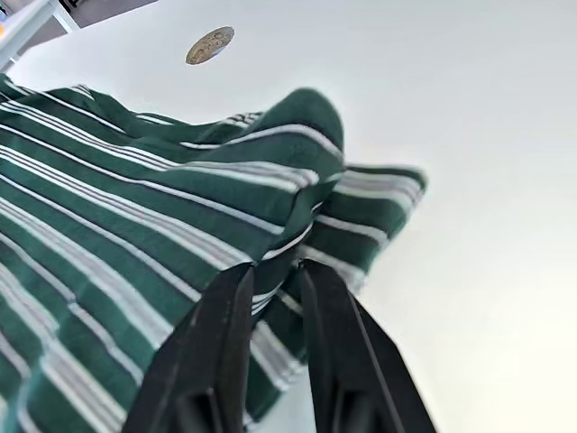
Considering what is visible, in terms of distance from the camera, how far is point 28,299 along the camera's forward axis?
0.170 m

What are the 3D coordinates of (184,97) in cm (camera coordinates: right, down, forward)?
(-9.0, -11.9, 24.0)

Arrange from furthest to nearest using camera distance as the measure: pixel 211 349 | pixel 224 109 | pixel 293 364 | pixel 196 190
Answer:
pixel 224 109
pixel 196 190
pixel 293 364
pixel 211 349

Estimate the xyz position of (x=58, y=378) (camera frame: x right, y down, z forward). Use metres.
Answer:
(-0.120, 0.075, 0.141)

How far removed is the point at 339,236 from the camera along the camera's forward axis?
12.0 cm

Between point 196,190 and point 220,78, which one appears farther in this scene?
point 220,78

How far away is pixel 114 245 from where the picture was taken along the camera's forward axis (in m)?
0.169

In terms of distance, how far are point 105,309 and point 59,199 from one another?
0.120 metres

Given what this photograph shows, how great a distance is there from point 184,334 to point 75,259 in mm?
156

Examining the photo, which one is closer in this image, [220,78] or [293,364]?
[293,364]

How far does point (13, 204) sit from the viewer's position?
220 mm

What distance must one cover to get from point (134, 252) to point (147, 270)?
20 millimetres

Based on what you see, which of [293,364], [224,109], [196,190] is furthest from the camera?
[224,109]

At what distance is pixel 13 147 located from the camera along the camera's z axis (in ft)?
0.837

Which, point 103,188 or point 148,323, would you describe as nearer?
point 148,323

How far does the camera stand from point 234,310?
0.070m

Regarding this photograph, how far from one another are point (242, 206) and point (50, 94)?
0.291 metres

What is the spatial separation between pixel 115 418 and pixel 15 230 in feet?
0.565

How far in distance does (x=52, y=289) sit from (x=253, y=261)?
0.463 feet

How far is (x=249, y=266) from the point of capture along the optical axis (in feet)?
0.301

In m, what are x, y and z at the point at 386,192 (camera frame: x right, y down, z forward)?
(0.045, -0.019, 0.124)

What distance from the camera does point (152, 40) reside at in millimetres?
319

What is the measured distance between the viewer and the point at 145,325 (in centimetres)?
13.7
